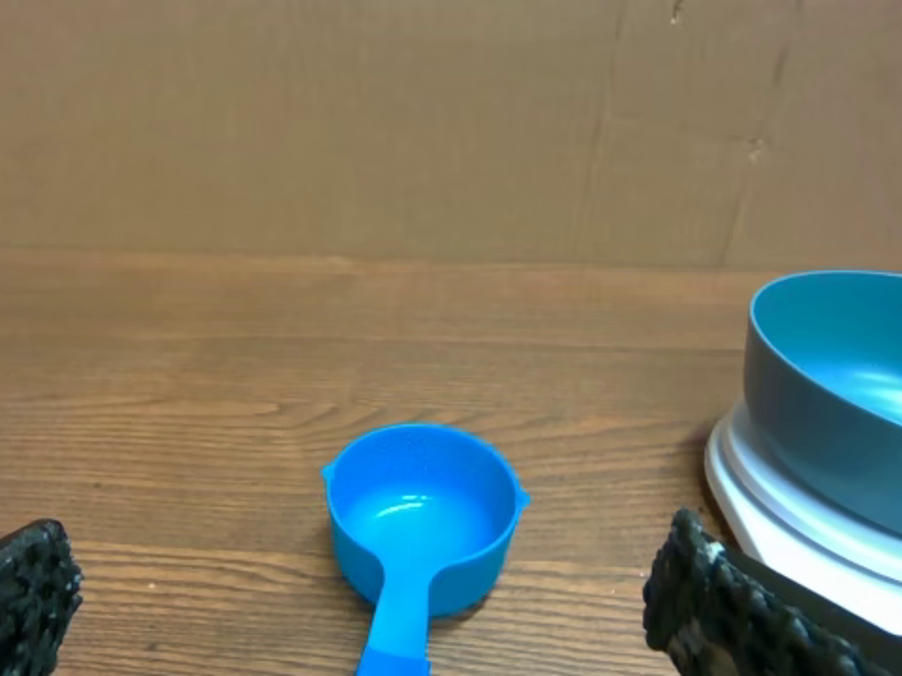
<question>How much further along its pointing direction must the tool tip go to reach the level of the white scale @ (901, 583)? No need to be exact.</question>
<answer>11 cm</answer>
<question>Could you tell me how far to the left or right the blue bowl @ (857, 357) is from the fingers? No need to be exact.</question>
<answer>28 cm right</answer>
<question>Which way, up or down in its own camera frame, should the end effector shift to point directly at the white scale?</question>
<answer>Down</answer>
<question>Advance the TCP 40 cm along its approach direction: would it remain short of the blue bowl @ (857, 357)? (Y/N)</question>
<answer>N</answer>
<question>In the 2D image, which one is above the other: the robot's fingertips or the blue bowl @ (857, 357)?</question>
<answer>The blue bowl @ (857, 357)</answer>
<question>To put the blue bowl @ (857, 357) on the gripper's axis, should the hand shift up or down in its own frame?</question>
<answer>Down</answer>
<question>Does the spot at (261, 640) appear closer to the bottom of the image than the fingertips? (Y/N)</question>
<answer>Y</answer>
